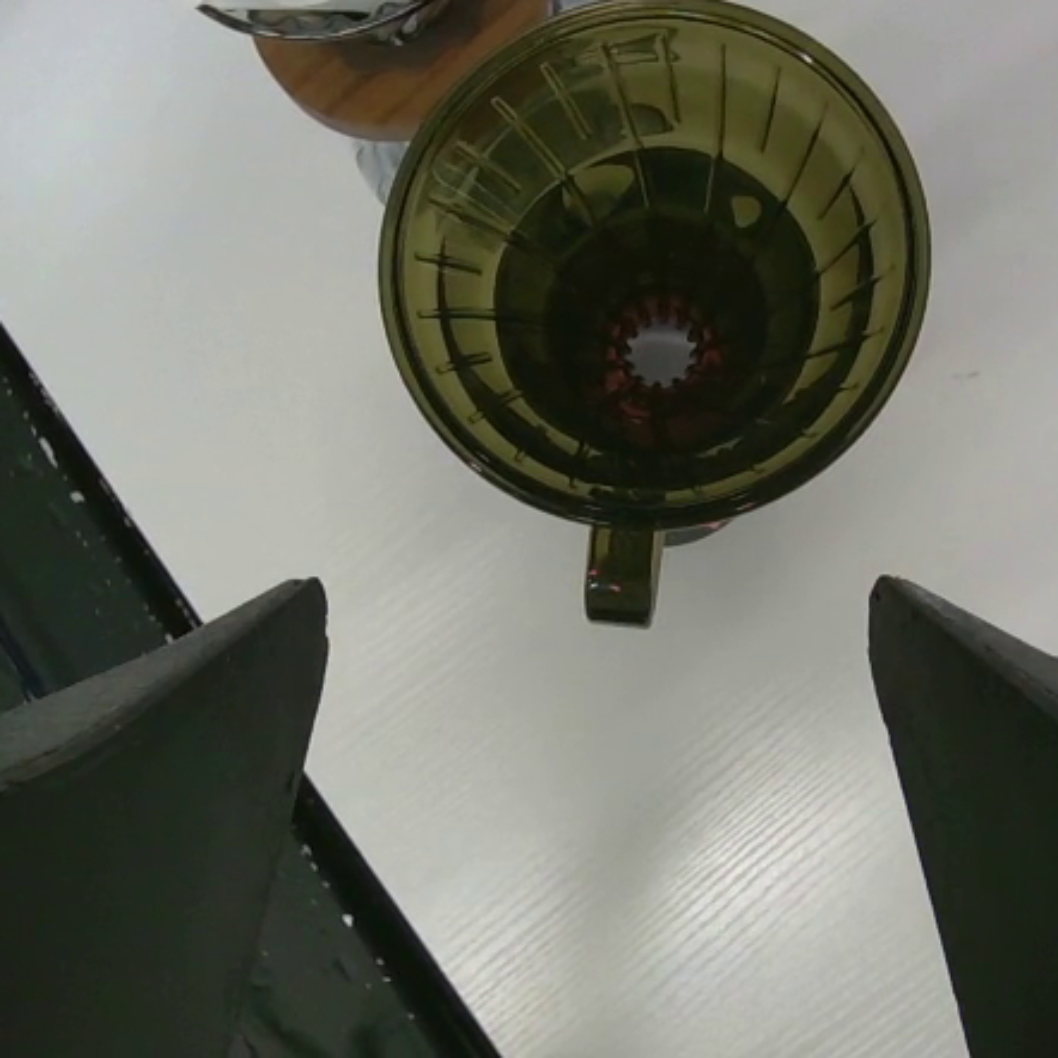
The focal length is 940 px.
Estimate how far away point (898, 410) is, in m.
0.377
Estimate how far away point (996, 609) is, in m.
0.365
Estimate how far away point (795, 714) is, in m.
0.368
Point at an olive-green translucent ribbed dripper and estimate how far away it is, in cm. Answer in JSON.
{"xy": [652, 266], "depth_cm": 25.0}
